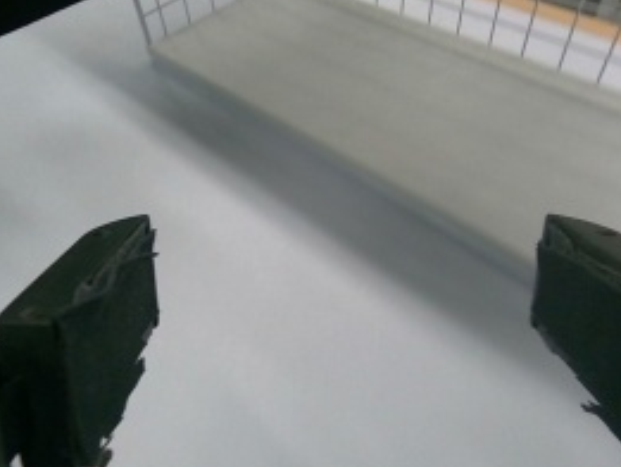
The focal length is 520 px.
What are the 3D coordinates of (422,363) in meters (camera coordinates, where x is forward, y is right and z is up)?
(0.232, 0.049, -0.057)

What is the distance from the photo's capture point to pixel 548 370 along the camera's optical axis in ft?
0.741

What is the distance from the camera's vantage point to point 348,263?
269mm

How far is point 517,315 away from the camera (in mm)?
243

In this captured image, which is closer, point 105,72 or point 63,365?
point 63,365

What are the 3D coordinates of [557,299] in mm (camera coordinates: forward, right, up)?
(89, 42, -11)

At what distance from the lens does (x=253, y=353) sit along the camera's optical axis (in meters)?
0.242

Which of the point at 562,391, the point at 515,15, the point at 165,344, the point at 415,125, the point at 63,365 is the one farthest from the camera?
the point at 515,15

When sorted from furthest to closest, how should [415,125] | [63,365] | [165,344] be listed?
1. [415,125]
2. [165,344]
3. [63,365]

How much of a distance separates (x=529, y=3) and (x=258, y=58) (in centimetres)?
22.0

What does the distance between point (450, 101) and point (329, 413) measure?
206mm

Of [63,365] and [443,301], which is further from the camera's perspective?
[443,301]

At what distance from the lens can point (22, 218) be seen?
0.307 meters

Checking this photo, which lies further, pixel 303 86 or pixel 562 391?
pixel 303 86

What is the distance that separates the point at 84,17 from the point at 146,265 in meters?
0.461

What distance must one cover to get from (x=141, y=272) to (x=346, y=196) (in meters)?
0.219

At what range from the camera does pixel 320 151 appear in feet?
1.017

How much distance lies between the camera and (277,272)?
269 mm

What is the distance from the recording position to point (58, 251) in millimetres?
289

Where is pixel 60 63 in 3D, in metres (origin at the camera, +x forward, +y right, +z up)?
(0.415, -0.205, 0.140)

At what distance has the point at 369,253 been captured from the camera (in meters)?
0.272

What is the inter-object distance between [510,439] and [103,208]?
24.6 centimetres

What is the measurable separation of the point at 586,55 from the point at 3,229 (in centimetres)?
39.2
